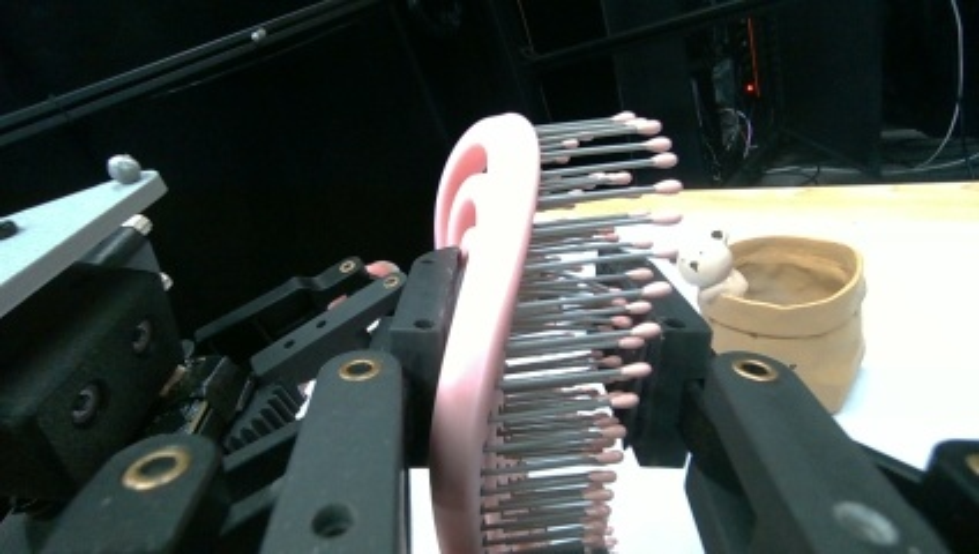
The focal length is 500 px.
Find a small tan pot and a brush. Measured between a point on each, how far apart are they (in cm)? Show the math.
Small tan pot: pixel (793, 319), depth ≈ 23.9 cm
Brush: pixel (527, 432), depth ≈ 8.4 cm
Offset across the image ≈ 14.0 cm
Depth offset = 23.9 - 8.4 = 15.5 cm
Distance = √(offset across the image² + depth offset²) = √(14.0² + 15.5²) = 20.9 cm
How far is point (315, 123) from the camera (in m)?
1.154
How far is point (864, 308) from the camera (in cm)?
31.6
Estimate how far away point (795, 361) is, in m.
0.250
